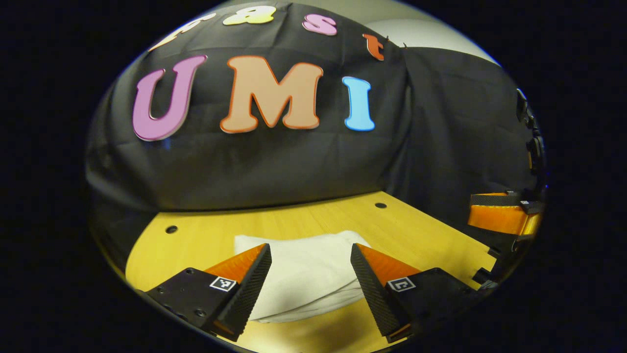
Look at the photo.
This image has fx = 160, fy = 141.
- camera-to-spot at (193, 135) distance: 34.9 centimetres
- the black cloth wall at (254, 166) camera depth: 49.6 centimetres
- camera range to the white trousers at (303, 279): 25.0 centimetres
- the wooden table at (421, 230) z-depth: 43.9 centimetres
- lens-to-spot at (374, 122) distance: 60.6 centimetres
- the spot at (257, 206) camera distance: 56.9 centimetres
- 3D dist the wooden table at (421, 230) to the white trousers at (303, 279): 44.9 centimetres
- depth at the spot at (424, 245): 36.0 centimetres
